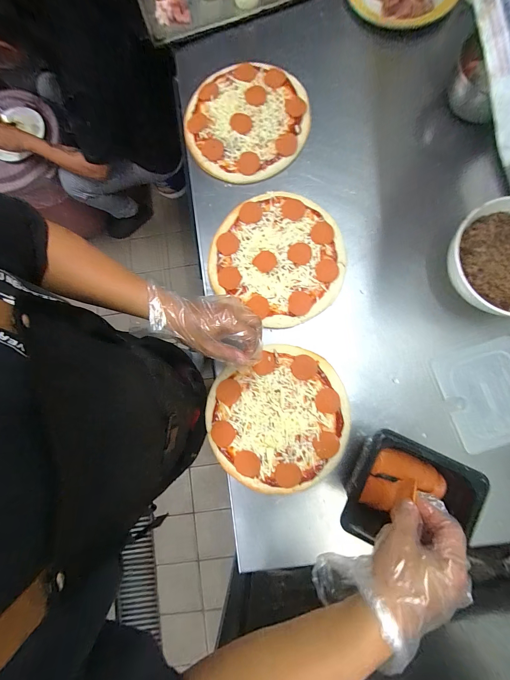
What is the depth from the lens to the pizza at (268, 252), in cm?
53.5
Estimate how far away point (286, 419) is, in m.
0.482
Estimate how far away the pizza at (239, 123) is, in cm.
59.1
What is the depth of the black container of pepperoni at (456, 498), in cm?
42.5
